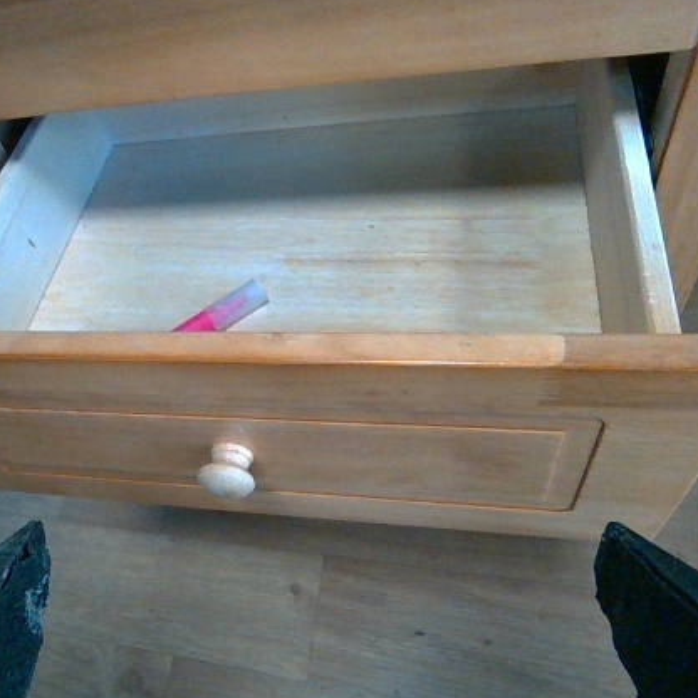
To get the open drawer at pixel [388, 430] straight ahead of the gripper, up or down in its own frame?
Down.
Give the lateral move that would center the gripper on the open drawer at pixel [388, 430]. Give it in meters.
Right 0.043 m.
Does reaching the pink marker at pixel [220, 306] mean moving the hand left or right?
Left.
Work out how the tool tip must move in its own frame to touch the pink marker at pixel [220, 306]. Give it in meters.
Left 0.028 m, down 0.084 m and forward 0.286 m.
